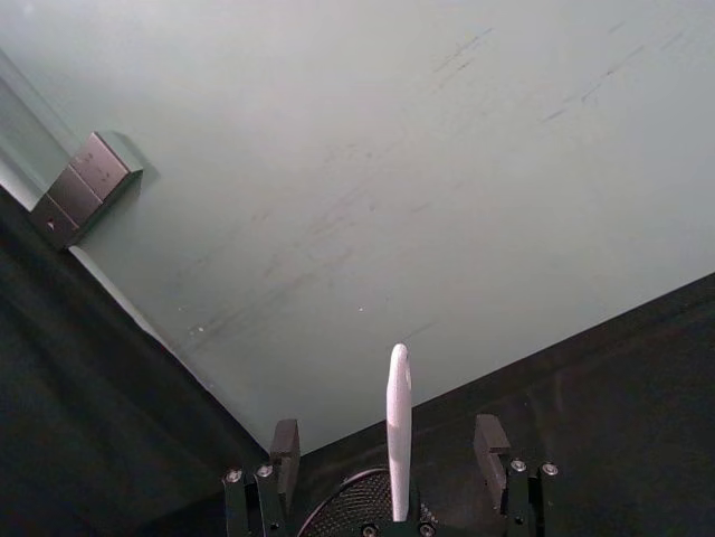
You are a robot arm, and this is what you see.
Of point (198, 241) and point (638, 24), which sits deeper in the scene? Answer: point (198, 241)
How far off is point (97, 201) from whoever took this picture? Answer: 80.0 centimeters
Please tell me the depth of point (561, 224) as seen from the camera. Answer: 67.0 centimeters
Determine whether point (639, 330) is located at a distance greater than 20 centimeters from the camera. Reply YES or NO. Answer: YES
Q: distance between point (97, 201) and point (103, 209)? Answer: 3.2 centimeters
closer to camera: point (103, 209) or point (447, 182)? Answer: point (447, 182)
